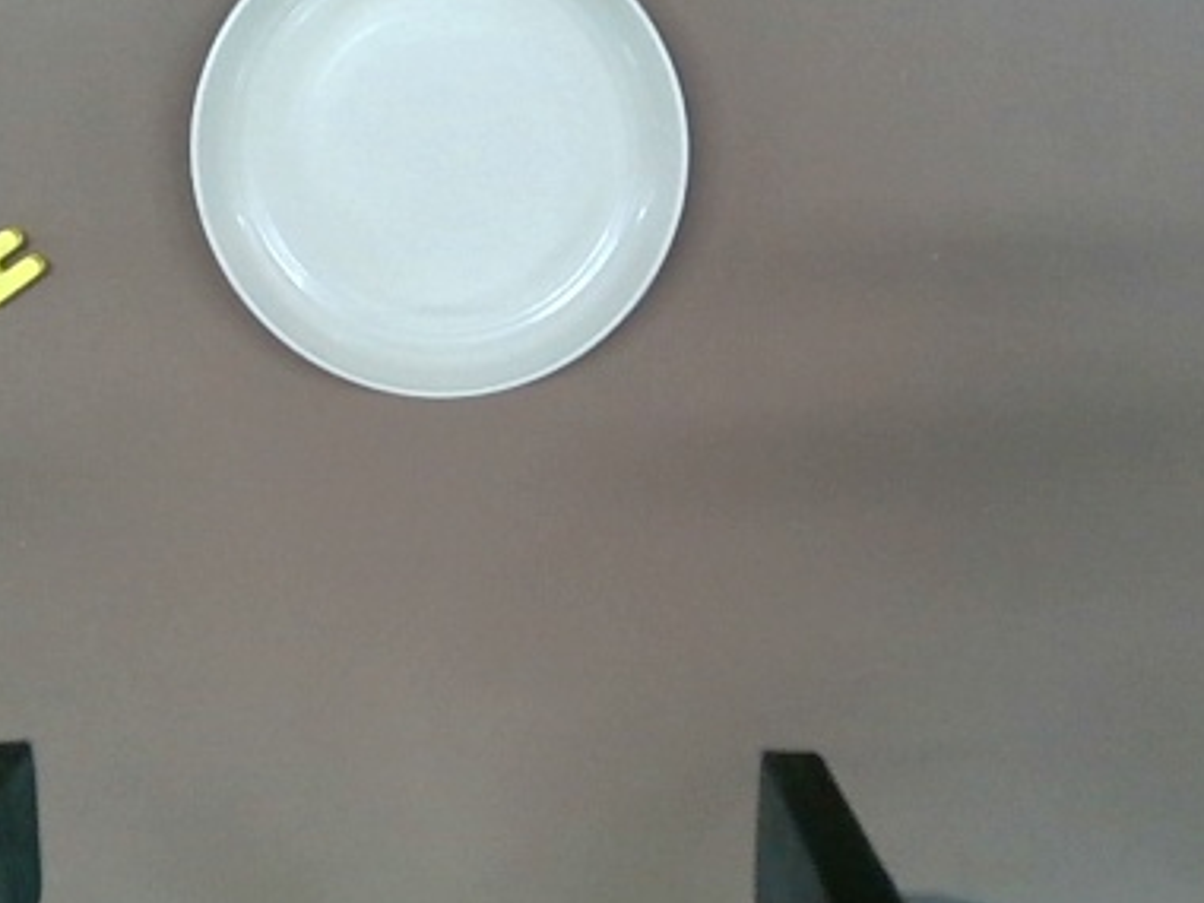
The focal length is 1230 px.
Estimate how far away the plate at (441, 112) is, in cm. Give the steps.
True size ≈ 19.8 cm
Edges: (191, 148), (685, 148)
Size in the image = 685 - 191 = 494 px
Distance = focal length × true size / size in the image = 1230 × 19.8 / 494 = 49.3 cm
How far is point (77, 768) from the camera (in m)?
0.597
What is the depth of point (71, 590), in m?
0.570
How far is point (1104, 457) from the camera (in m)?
0.553
